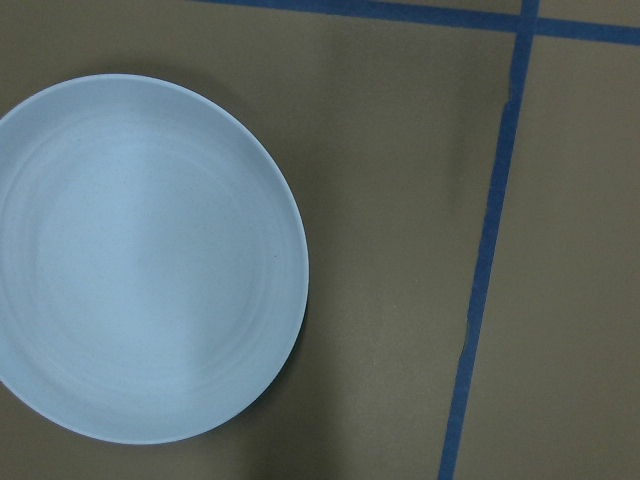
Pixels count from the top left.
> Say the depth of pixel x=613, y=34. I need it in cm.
26.8
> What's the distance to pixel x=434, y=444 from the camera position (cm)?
30.7
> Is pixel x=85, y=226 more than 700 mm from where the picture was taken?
No.
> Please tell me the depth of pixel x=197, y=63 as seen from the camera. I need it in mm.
289
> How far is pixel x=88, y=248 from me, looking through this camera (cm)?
30.4
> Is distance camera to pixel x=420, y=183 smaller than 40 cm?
Yes.
